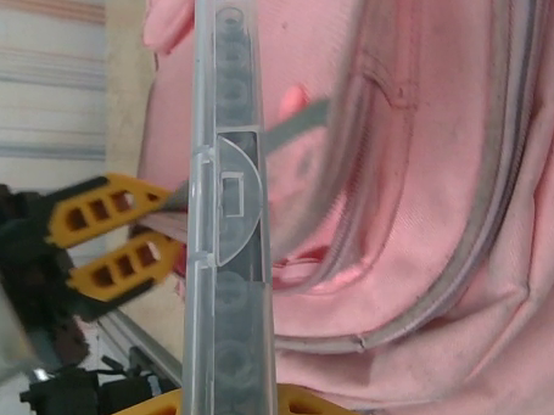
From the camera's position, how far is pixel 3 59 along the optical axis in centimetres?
70.8

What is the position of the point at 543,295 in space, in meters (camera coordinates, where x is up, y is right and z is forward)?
(-0.027, 0.080, 0.148)

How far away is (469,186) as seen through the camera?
0.519 ft

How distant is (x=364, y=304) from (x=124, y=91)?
569 millimetres

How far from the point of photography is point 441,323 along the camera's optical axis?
0.172m

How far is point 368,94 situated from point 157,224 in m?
0.107

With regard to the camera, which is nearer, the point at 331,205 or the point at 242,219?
the point at 242,219

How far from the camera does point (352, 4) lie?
0.564ft

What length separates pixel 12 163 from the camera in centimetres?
72.5

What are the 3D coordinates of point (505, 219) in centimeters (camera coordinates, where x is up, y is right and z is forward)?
(-0.4, 7.0, 15.3)

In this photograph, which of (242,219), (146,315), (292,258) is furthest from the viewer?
(146,315)

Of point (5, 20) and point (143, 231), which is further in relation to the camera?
point (5, 20)

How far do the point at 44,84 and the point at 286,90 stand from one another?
0.673m

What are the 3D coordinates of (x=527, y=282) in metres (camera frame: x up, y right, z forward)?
(-0.023, 0.076, 0.149)

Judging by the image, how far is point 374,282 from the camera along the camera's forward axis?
183 millimetres

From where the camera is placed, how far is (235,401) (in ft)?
0.189

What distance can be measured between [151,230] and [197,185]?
0.152 meters

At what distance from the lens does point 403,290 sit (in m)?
0.174

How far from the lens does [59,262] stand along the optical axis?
0.646 feet

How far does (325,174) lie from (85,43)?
735 mm

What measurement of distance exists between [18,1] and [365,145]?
75.0 cm

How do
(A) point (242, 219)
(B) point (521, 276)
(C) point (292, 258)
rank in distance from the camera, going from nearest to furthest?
(A) point (242, 219) < (B) point (521, 276) < (C) point (292, 258)
